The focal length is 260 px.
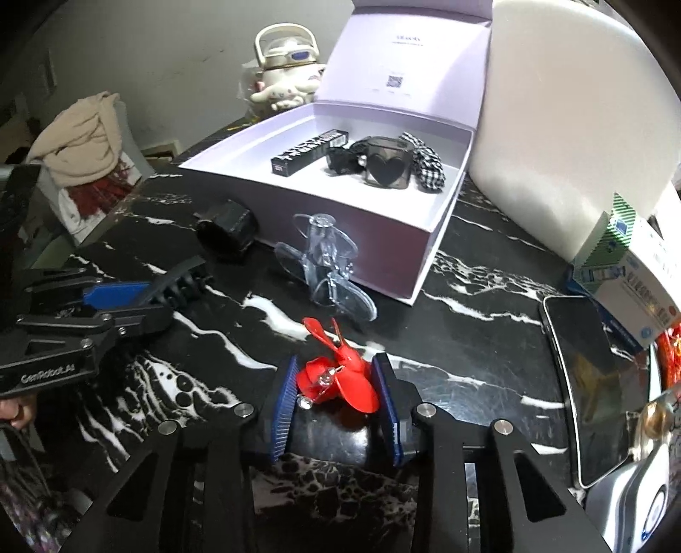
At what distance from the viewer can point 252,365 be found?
140 millimetres

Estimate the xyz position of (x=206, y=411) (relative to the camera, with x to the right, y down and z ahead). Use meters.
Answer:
(-0.071, 0.067, 0.122)

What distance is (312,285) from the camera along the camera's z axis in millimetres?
154

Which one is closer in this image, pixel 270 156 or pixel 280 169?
pixel 280 169

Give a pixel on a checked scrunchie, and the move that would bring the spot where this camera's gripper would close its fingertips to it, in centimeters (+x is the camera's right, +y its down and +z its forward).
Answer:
(426, 166), offset (8.5, -15.5, 9.1)

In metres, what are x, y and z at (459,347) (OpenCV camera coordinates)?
(0.073, 0.034, 0.141)

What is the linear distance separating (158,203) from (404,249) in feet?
0.989

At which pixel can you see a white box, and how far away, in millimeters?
(426, 251), 129 millimeters

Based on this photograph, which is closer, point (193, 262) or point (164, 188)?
point (193, 262)

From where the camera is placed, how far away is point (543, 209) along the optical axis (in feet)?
0.593

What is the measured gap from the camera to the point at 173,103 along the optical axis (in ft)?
1.977

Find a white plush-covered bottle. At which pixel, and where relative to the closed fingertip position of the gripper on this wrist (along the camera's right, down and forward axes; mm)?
(287, 81), offset (-67, -324, 143)

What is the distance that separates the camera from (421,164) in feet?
0.734

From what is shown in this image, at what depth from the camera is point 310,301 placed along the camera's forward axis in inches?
6.52

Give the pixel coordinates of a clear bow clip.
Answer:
(328, 268)

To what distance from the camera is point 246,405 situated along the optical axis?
79 millimetres

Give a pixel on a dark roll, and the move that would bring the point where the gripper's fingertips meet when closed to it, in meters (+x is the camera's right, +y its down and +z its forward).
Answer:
(228, 232), offset (-0.073, -0.075, 0.033)

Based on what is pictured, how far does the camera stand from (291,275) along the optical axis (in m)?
0.180

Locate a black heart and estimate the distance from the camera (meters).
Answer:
(387, 168), 0.220 meters

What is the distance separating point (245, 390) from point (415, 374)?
9.3cm

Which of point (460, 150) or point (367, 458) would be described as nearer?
point (367, 458)

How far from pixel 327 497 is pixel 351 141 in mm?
373

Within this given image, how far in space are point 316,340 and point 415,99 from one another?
0.296m
